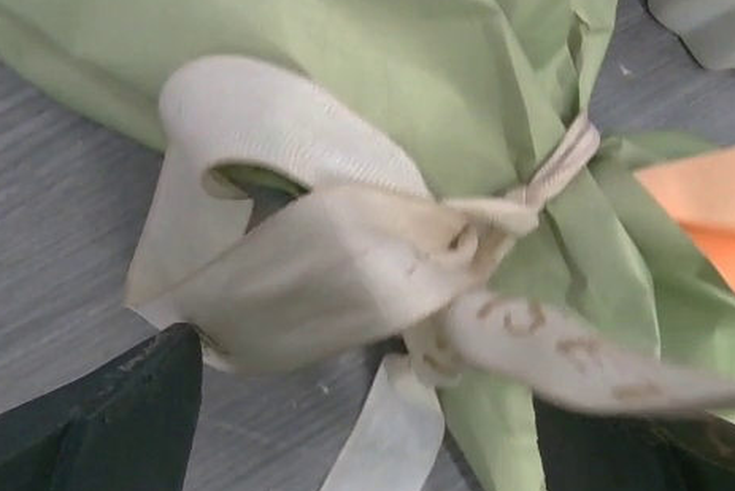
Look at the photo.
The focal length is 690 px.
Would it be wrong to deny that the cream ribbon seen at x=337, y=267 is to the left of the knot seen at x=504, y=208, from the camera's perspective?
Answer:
Yes.
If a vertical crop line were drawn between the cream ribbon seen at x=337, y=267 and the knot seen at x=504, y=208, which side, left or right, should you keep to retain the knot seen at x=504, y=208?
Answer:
Right.
